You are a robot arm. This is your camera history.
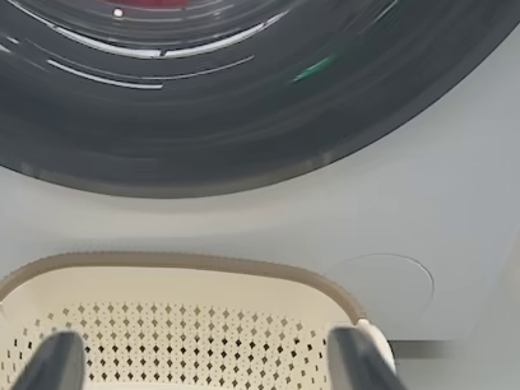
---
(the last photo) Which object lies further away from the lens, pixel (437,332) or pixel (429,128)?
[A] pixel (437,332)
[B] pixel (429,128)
A
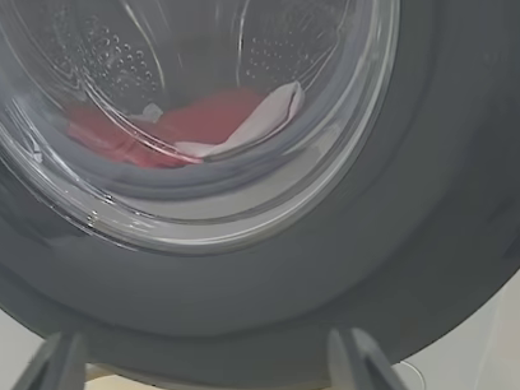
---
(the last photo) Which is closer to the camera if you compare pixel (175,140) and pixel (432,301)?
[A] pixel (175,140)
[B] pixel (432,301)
B
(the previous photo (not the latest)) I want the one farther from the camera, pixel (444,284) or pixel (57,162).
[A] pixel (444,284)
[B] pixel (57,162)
A
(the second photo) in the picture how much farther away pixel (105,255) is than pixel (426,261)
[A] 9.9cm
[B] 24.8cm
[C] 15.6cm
A
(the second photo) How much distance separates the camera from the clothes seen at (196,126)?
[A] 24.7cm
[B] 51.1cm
B
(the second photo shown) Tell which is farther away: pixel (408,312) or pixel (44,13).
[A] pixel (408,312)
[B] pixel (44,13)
B
